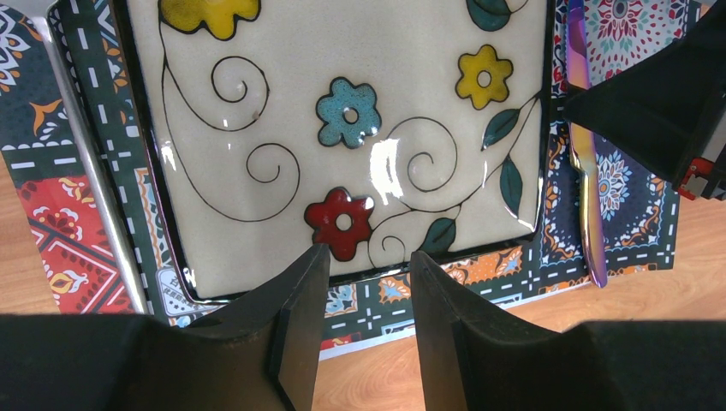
Q1. What is the depth value of the silver utensil handle located at 94,181?
A: 0.36 meters
B: 1.57 meters
C: 0.17 meters
D: 0.75 meters
A1. C

Q2. Please report the distance between the lens and the placemat located at 633,197.
A: 0.14 meters
B: 0.07 meters
C: 0.27 meters
D: 0.52 meters
A2. C

Q3. I want to know how far the placemat located at 633,197 is from the point at 338,214.
A: 0.11 meters
B: 0.47 meters
C: 0.22 meters
A3. C

Q4. The point at 289,134 — depth?
A: 0.02 meters
B: 0.19 meters
C: 0.04 meters
D: 0.09 meters
A4. B

Q5. How far is the silver utensil handle located at 94,181 away from the point at 433,387?
A: 0.04 meters
B: 0.37 meters
C: 0.08 meters
D: 0.17 meters
A5. D

Q6. What is the direct line distance between the point at 60,59 and the point at 127,121?
A: 0.03 meters
B: 0.06 meters
A6. A

Q7. Camera distance of the point at 433,387?
A: 0.18 meters
B: 0.09 meters
A7. B

